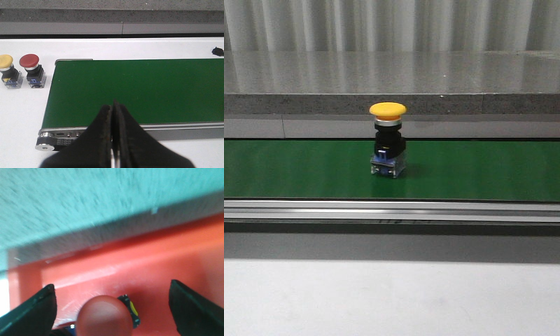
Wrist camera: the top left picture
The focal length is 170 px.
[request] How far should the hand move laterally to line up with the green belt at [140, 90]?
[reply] Right by 5.6 cm.
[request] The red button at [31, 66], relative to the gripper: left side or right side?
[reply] Left.
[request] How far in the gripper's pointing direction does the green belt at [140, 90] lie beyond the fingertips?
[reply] 19.5 cm.
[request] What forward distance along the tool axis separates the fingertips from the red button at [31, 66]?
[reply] 23.8 cm.
